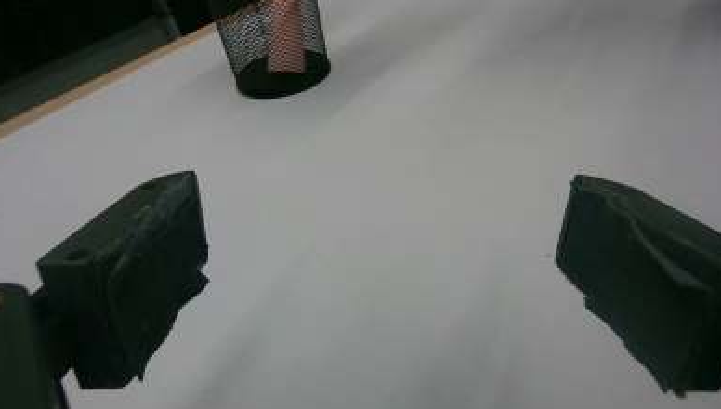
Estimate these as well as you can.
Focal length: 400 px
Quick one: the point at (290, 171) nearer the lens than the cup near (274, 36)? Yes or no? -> Yes.
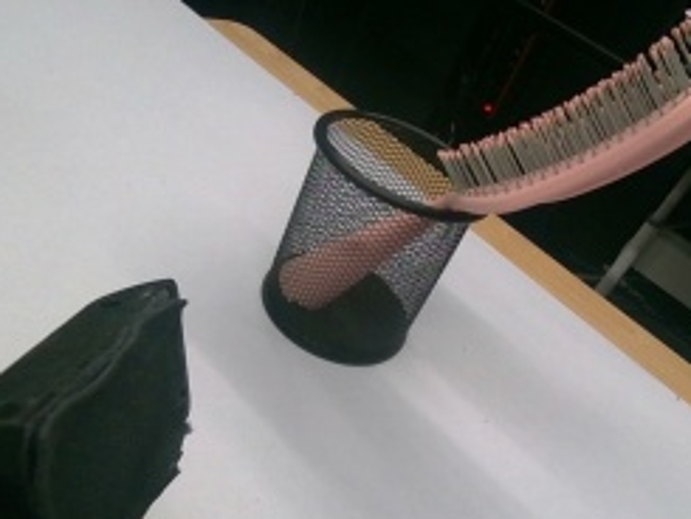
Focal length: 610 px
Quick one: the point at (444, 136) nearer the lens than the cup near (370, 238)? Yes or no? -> No.
